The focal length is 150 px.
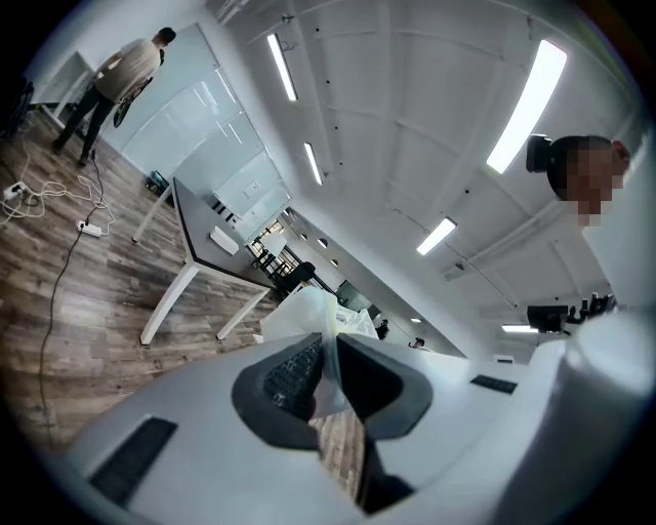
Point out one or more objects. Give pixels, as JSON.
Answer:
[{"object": "packet", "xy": [306, 318]}]

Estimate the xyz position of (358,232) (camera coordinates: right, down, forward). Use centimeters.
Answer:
(92.5, -82.8, 449.8)

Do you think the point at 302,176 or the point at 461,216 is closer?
the point at 461,216

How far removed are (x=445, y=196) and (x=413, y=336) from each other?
493.1 cm

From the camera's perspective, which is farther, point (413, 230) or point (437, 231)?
point (413, 230)

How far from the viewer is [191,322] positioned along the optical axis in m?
1.013

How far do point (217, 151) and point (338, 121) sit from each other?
2644 mm

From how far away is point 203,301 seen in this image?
1.343 meters

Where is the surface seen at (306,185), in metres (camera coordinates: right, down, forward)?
(-0.697, -2.605, 5.029)

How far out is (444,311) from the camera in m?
3.511

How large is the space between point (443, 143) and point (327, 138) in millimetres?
2479

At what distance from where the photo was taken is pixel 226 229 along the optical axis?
1399 millimetres

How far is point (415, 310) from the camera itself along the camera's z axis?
11.851 feet

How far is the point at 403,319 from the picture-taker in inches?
207.03

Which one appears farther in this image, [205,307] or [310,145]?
[310,145]

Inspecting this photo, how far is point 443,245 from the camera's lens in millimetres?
3071

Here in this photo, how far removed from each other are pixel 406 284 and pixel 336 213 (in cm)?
295.1

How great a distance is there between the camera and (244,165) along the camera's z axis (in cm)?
310.7
